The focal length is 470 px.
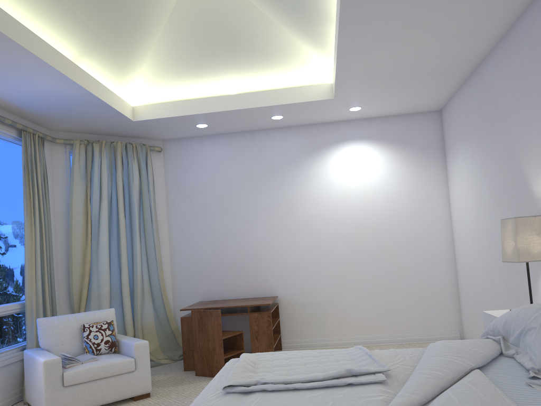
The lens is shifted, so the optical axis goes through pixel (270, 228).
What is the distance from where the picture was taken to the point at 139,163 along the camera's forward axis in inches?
204

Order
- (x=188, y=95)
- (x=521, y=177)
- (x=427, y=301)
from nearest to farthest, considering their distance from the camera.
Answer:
(x=521, y=177)
(x=188, y=95)
(x=427, y=301)

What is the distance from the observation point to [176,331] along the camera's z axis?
530 centimetres

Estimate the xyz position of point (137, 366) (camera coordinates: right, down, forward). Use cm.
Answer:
(-106, 110, 372)

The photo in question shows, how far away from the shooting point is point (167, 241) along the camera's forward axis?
17.8 ft

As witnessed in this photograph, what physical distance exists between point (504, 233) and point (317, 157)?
2660mm

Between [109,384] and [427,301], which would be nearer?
[109,384]

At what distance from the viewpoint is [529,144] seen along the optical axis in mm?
3083

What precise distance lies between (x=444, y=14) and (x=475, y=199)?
6.05ft

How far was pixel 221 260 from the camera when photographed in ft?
17.6

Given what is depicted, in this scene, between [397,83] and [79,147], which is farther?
[79,147]

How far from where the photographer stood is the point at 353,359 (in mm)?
2205

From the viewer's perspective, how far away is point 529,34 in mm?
2964

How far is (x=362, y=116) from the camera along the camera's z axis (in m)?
5.12

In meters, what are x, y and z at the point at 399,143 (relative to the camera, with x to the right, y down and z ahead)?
(1.43, -0.94, 5.18)

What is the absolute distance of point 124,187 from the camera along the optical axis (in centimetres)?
509

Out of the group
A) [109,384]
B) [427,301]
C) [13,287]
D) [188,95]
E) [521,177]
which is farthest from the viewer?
[427,301]

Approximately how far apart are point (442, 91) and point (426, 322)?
2401mm

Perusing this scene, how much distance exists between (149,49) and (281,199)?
2069 millimetres

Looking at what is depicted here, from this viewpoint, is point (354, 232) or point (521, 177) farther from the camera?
point (354, 232)

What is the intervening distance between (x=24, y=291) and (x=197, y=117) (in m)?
2.31

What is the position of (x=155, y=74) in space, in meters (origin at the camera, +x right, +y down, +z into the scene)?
(-1.11, -1.48, 4.51)

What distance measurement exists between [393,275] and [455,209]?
0.96 m
